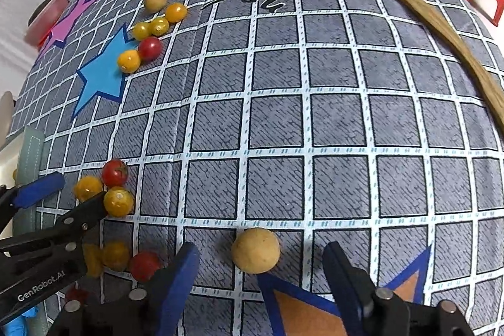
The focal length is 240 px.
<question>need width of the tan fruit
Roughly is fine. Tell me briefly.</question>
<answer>The breadth of the tan fruit is about 1 inch.</answer>
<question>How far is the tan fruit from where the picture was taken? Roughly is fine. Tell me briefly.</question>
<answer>The tan fruit is at a depth of 5 inches.</answer>
